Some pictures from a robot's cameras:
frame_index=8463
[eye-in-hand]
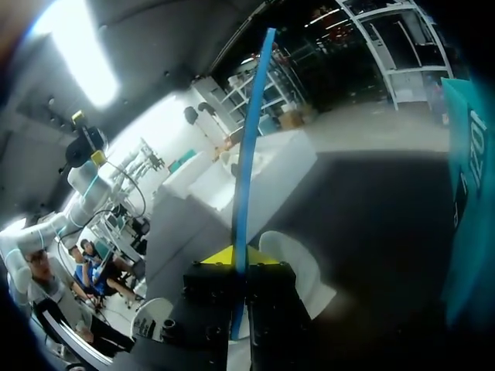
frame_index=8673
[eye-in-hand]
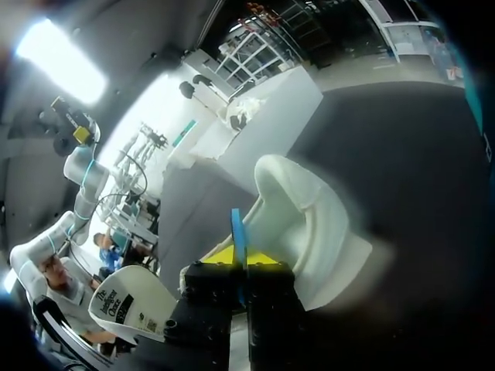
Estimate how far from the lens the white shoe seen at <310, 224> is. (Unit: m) Around 0.09 meters.
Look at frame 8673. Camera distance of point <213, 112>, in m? Around 4.12 meters.
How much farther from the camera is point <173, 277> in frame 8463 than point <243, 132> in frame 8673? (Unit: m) 0.13 meters.
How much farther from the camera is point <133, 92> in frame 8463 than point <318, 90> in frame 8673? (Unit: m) 2.90 meters.
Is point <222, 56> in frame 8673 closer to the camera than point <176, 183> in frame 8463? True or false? False.
